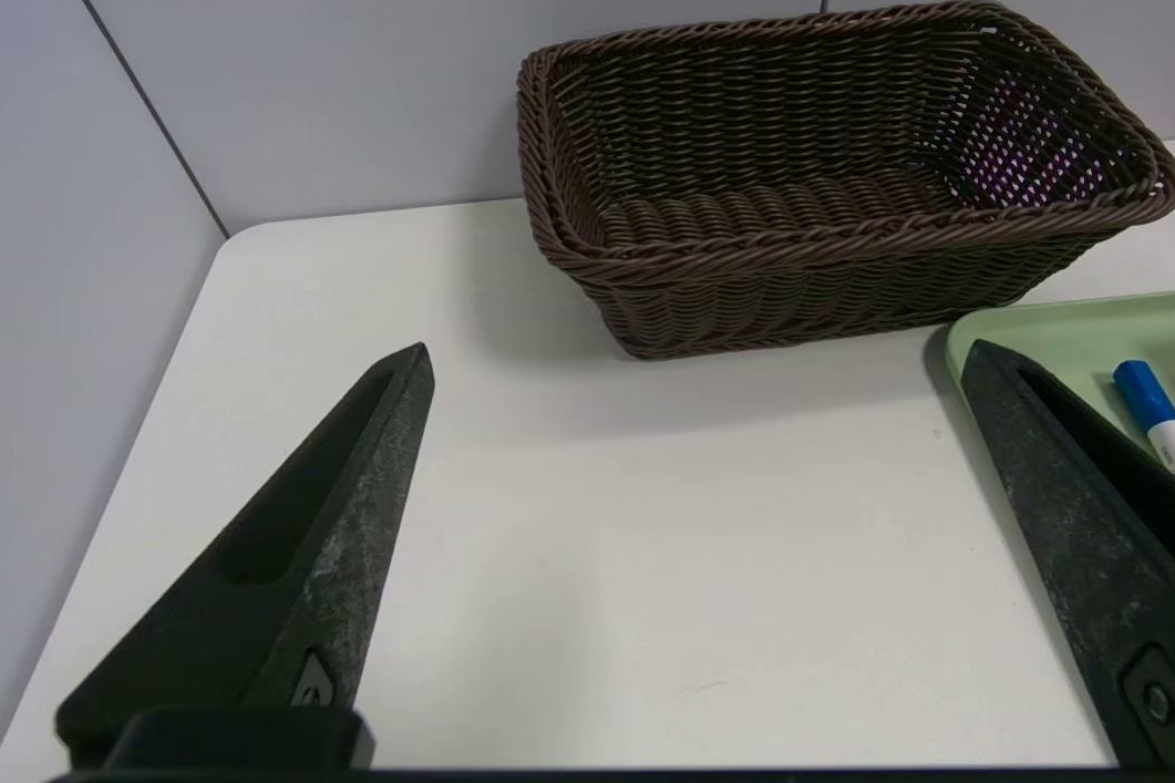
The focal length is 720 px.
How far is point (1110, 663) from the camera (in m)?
0.081
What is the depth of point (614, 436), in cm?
36.0
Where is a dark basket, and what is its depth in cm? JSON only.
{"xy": [841, 264], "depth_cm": 31.1}
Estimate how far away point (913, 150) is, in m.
0.472
